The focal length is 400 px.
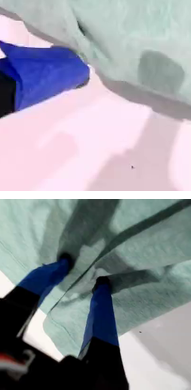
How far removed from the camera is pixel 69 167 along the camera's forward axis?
16.2 centimetres

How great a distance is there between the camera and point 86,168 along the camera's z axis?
0.517 feet

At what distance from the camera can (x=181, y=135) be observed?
0.141 m

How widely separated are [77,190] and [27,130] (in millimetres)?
39

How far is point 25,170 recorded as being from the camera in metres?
0.173

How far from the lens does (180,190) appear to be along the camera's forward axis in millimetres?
136

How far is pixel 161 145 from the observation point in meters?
0.145

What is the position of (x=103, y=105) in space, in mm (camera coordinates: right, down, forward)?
(4, 5, 164)

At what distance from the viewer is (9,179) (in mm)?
176

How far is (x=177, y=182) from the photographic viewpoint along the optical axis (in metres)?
0.138

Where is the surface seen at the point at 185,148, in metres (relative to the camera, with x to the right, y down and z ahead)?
(0.031, 0.020, 0.139)

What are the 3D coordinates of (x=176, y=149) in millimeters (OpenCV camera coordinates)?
(28, 21, 141)

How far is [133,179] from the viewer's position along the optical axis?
146 mm
